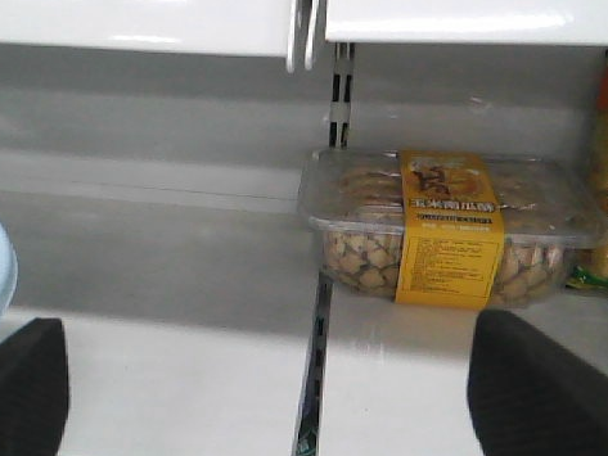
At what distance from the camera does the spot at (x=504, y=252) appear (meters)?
0.490 m
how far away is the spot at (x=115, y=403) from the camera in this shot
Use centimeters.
43.8 cm
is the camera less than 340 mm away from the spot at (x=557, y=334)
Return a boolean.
false
